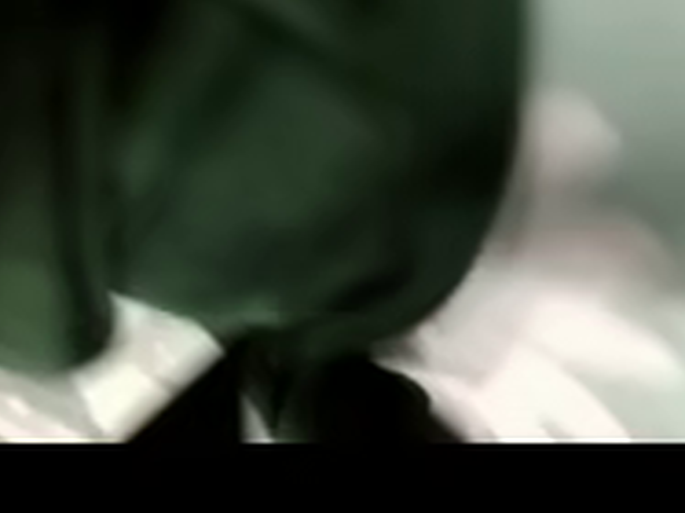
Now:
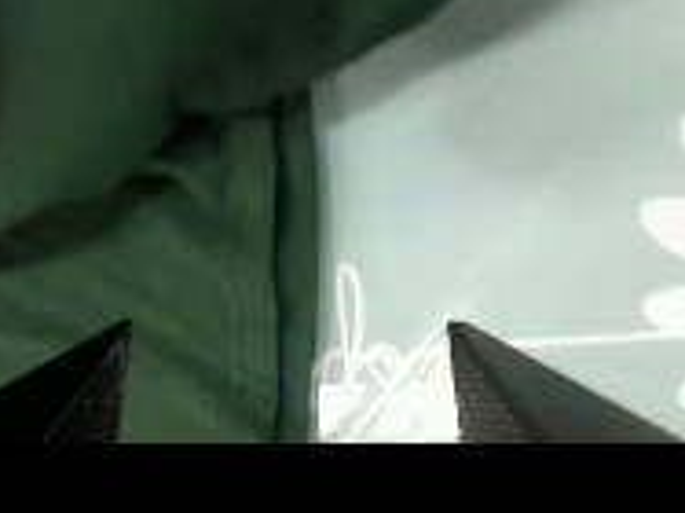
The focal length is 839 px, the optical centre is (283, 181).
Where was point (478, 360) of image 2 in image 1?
on the gripper
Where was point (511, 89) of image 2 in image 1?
out of view
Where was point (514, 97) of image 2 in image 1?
out of view
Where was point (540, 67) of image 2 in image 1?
out of view
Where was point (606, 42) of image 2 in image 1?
out of view
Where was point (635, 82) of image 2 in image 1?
out of view
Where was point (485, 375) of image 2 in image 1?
on the gripper
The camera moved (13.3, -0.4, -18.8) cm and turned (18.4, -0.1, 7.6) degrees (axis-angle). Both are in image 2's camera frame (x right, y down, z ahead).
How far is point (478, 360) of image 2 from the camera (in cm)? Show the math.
In image 1: it moves with the camera, so can't triangulate
Estimated depth ≈ 17.4 cm
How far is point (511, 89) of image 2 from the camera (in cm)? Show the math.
In image 1: out of view, so can't triangulate
Estimated depth ≈ 18.2 cm
